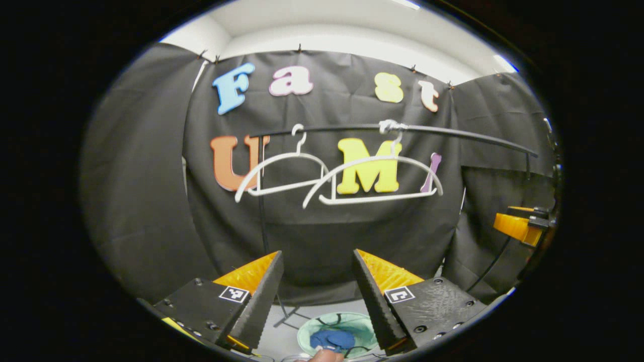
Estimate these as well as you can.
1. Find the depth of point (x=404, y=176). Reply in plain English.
In this image, the depth of point (x=404, y=176) is roughly 75.9 cm.
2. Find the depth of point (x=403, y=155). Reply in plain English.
In this image, the depth of point (x=403, y=155) is roughly 72.5 cm.
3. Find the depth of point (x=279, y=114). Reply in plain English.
In this image, the depth of point (x=279, y=114) is roughly 63.9 cm.
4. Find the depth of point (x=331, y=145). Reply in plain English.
In this image, the depth of point (x=331, y=145) is roughly 68.7 cm.
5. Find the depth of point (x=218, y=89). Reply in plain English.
In this image, the depth of point (x=218, y=89) is roughly 55.6 cm.
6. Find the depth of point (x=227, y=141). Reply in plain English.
In this image, the depth of point (x=227, y=141) is roughly 62.8 cm.
